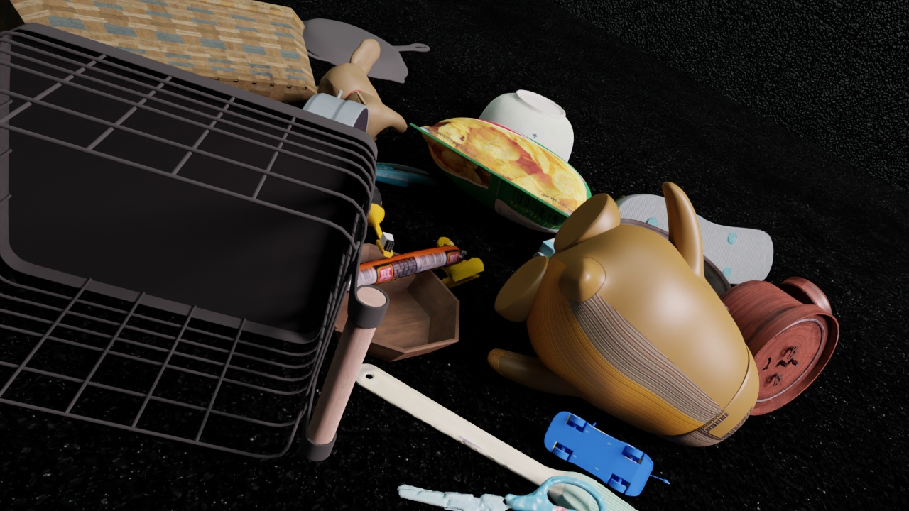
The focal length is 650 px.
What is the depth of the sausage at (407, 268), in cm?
52.5
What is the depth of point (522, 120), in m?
0.954
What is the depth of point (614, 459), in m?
0.458
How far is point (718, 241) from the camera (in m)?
0.785
